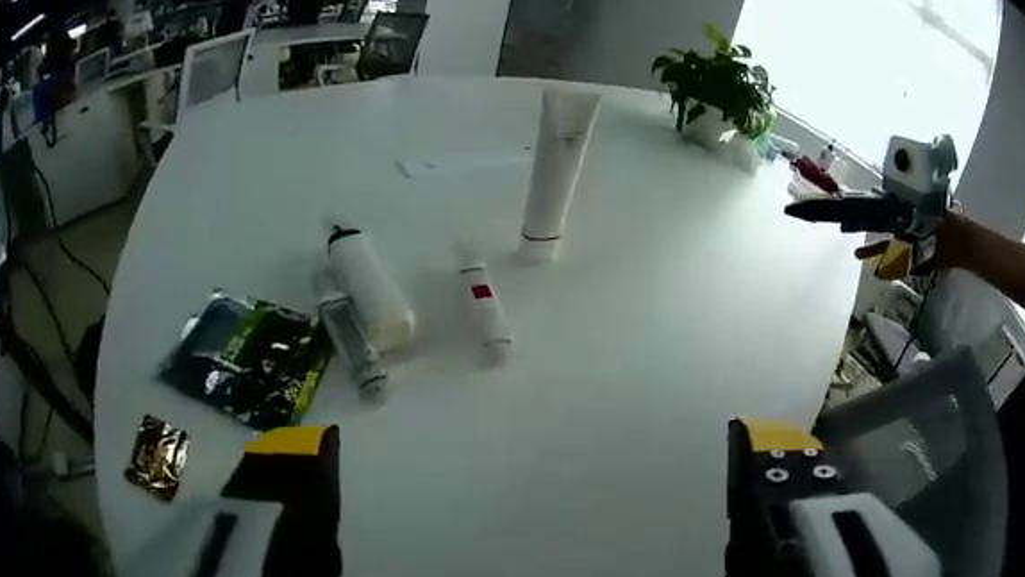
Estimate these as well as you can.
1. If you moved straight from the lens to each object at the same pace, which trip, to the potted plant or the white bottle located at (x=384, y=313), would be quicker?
The white bottle
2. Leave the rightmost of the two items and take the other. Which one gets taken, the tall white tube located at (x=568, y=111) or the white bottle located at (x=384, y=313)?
The white bottle
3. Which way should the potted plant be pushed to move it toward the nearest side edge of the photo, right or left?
Right
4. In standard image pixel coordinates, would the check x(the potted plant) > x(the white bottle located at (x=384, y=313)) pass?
Yes
